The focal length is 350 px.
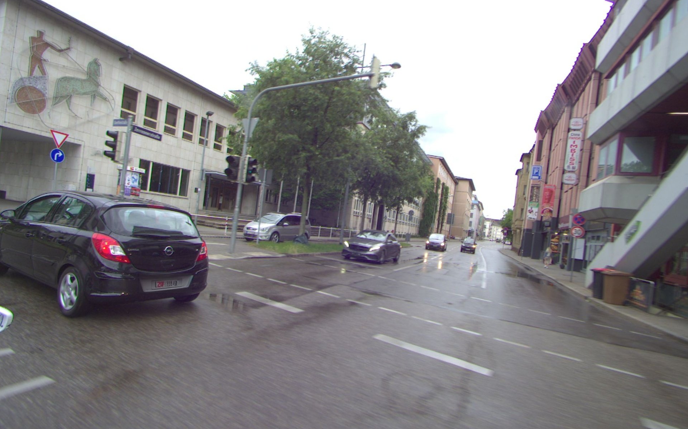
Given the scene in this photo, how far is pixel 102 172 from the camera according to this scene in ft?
71.3

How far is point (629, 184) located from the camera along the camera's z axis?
47.7 feet

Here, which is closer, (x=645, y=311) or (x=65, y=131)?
(x=645, y=311)

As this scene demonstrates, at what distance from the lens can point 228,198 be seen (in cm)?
3565

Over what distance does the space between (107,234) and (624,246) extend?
15.3 m

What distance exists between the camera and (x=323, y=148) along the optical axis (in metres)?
18.5

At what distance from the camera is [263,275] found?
8.73m

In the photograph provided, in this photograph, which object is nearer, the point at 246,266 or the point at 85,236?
the point at 85,236

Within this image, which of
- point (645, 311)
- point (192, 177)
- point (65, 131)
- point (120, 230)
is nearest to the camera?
point (120, 230)

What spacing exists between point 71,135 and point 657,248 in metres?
26.6

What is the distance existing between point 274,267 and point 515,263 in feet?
97.5

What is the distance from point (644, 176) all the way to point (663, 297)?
5265mm

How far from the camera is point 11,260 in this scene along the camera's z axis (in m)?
5.03

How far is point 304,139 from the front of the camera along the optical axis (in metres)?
15.5

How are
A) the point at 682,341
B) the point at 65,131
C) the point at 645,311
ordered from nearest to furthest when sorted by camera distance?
the point at 682,341, the point at 645,311, the point at 65,131

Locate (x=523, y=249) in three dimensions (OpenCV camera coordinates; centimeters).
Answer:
(2357, 447, 4642)

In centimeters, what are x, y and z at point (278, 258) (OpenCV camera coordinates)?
(-231, 150, 1239)

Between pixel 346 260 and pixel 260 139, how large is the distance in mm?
5923

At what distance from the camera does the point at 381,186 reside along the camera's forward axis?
72.8ft

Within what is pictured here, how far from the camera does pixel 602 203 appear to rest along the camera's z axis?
49.2 ft

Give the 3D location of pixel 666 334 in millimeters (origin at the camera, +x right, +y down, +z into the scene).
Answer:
(7445, 2683, 8101)

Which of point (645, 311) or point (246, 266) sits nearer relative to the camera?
point (246, 266)

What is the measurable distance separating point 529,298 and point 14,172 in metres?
30.2
